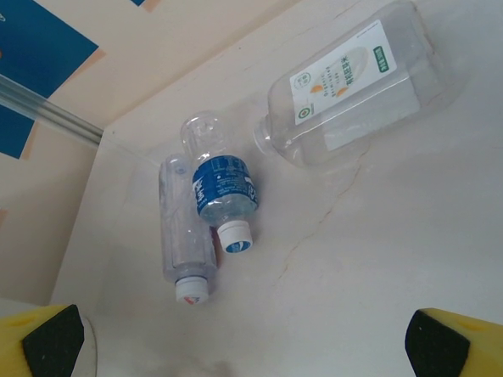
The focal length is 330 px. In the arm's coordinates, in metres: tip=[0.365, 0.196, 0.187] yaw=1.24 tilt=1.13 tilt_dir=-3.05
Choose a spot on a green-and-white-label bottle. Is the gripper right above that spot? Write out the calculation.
Green-and-white-label bottle: at (355, 81)
Where the gripper would land: (424, 359)
Gap right in the picture ≈ 0.014 m (as if seen from straight overhead; perspective puts the point's pixel left of the landing spot)
Gap up in the picture ≈ 0.191 m
Picture right, in the arm's axes = (cos(yaw), sin(yaw)) = (cos(1.24), sin(1.24)) = (0.325, 0.946)
Picture up, in the arm's axes = (-sin(yaw), cos(yaw)) = (-0.946, 0.325)
Move = gap right · picture right + gap up · picture up = 0.014 · (0.325, 0.946) + 0.191 · (-0.946, 0.325) = (-0.176, 0.075) m
New position = tip + move = (0.365, 0.196) + (-0.176, 0.075) = (0.189, 0.271) m
Distance to move = √((-0.176)² + 0.075²) = 0.191 m
Lined up (within 0.02 m)? 0.191 ≥ 0.02, so no
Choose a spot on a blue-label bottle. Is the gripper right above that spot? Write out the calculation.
Blue-label bottle: at (225, 191)
Where the gripper would land: (424, 359)
Gap right in the picture ≈ -0.126 m
Gap up in the picture ≈ 0.148 m
Picture right, in the arm's axes = (cos(yaw), sin(yaw)) = (cos(1.24), sin(1.24)) = (0.325, 0.946)
Picture up, in the arm's axes = (-sin(yaw), cos(yaw)) = (-0.946, 0.325)
Move = gap right · picture right + gap up · picture up = -0.126 · (0.325, 0.946) + 0.148 · (-0.946, 0.325) = (-0.181, -0.071) m
New position = tip + move = (0.365, 0.196) + (-0.181, -0.071) = (0.184, 0.125) m
Distance to move = √((-0.181)² + (-0.071)²) = 0.194 m
Lined up (within 0.02 m)? 0.194 ≥ 0.02, so no
